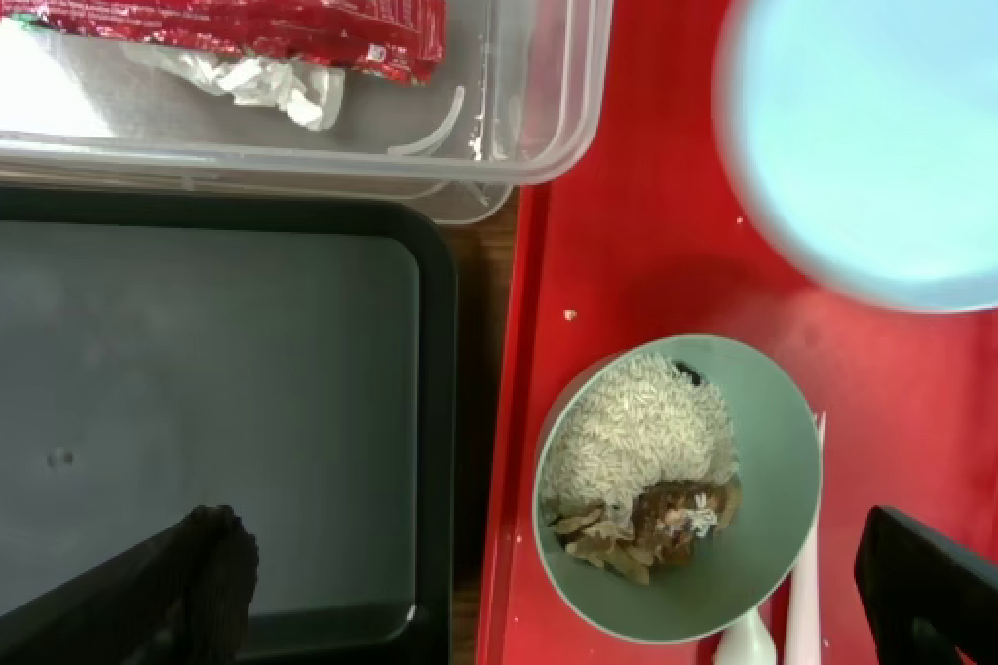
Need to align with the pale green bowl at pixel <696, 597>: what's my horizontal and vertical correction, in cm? right by 6 cm; down by 15 cm
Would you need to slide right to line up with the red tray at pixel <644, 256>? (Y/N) Y
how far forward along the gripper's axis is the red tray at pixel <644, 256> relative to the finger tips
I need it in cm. 18 cm
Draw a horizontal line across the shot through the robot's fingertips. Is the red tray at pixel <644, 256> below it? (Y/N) N
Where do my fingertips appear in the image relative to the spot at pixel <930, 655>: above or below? above
